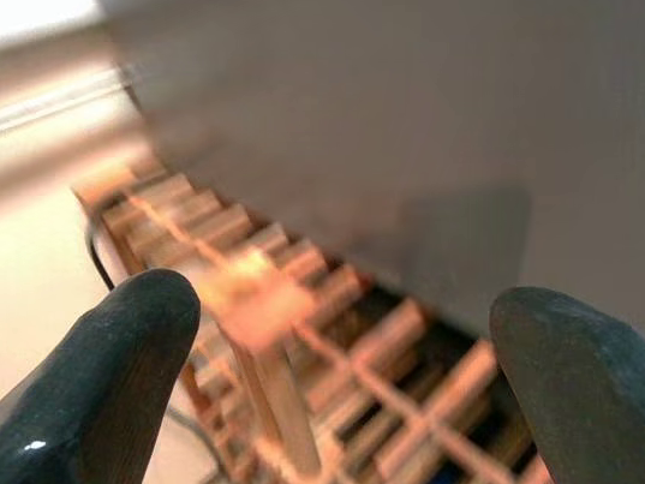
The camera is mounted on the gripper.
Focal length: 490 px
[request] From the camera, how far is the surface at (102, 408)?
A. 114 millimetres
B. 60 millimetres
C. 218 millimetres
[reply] B. 60 millimetres
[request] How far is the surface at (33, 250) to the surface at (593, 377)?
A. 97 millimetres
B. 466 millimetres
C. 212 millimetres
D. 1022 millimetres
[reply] B. 466 millimetres
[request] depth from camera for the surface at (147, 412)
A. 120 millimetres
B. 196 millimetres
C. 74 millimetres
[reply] C. 74 millimetres
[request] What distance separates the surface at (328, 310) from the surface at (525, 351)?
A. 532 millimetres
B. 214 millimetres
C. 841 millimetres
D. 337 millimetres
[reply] B. 214 millimetres
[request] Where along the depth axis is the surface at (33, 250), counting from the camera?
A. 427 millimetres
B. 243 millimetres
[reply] A. 427 millimetres
